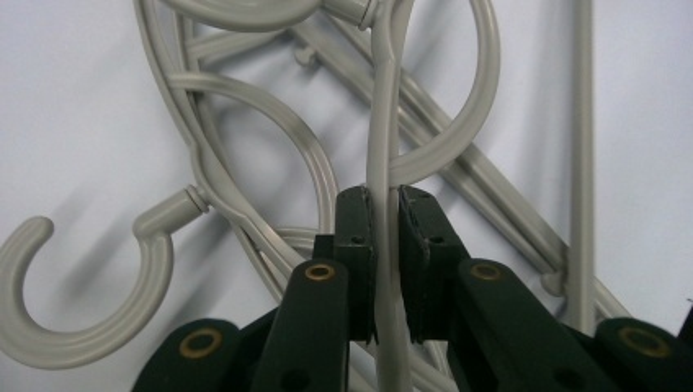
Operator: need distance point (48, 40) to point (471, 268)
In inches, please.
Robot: Around 9.8 in.
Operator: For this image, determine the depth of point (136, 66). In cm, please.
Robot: 18.9 cm.
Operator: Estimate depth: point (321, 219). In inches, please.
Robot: Somewhere near 6.2 in.
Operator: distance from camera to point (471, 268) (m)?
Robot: Close to 0.072 m.
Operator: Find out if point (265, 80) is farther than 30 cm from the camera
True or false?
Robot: False.
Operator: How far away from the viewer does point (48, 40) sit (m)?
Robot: Point (48, 40) sits about 0.196 m away.
